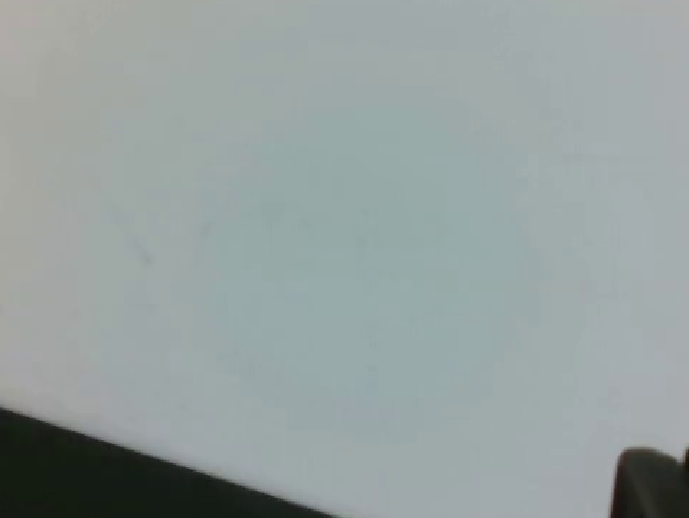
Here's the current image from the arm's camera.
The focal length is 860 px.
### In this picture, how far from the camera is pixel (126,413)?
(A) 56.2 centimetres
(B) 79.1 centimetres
(B)

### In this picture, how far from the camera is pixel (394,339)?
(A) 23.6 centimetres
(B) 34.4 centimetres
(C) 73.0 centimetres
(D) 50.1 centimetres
(C)

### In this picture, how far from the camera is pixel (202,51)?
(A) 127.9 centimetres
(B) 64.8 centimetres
(B)

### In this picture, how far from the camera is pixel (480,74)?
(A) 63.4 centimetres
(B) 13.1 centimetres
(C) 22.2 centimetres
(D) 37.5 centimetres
(A)

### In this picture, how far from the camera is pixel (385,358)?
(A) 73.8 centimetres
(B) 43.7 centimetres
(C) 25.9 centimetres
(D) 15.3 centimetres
(A)

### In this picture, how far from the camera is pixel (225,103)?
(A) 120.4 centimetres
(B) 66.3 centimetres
(B)

